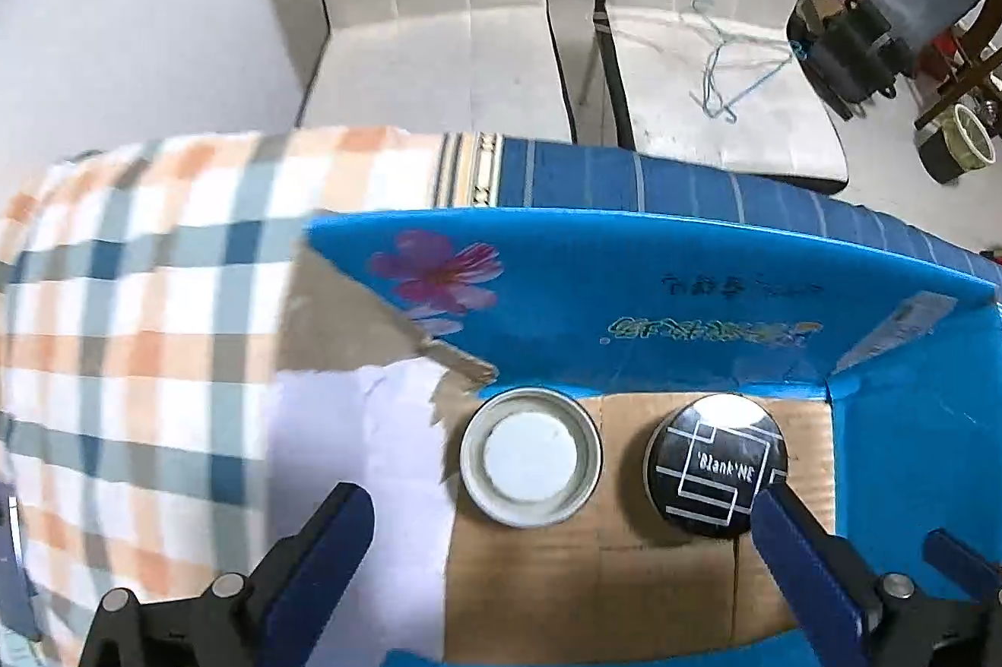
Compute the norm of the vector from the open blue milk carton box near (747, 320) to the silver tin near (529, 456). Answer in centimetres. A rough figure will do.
11 centimetres
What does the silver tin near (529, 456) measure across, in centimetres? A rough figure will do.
6 centimetres
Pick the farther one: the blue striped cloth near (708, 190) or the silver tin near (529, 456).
the blue striped cloth
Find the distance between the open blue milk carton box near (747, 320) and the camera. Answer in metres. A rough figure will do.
0.19 metres
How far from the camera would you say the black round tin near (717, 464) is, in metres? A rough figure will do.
0.22 metres
